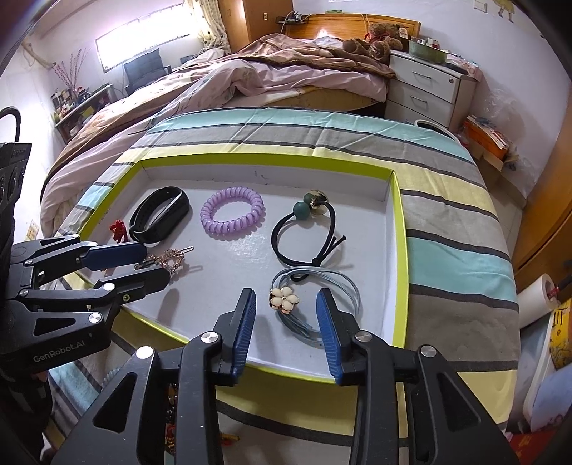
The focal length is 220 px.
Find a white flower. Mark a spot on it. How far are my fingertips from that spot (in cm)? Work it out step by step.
Where the fingertips would meet: at (286, 300), depth: about 12.9 cm
White flower: at (282, 300), depth: about 12.1 cm
Ahead = object depth - fingertip depth = 12.1 - 12.9 = -0.8 cm
Right of the fingertips: about -0.2 cm
Down from the fingertips: about -0.2 cm
Straight-line distance = sqrt(ahead^2 + right^2 + down^2) = sqrt((-0.8)^2 + (-0.2)^2 + (-0.2)^2) = 0.8 cm
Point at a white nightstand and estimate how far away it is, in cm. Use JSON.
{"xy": [425, 91], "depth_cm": 70.6}
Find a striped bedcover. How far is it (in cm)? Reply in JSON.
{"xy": [463, 309], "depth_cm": 11.2}
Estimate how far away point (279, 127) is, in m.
0.272
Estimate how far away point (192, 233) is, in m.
0.174
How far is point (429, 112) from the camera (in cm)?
77.2
